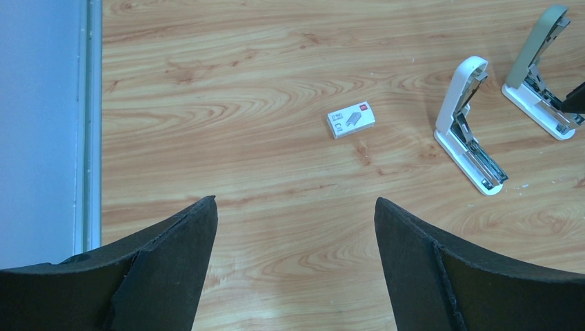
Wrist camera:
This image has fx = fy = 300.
My fingers vs the olive-topped stapler at x=553, y=113: how far apart, left to right? Measure in cm.
33.1 cm to the right.
The white stapler at x=454, y=136: nearer than 49 cm to the end effector's fingertips?
Yes.
Could you tell me how far to the left or right the small white cardboard staple box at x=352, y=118 is from the fingers? Measure in cm.
6.8 cm to the right.
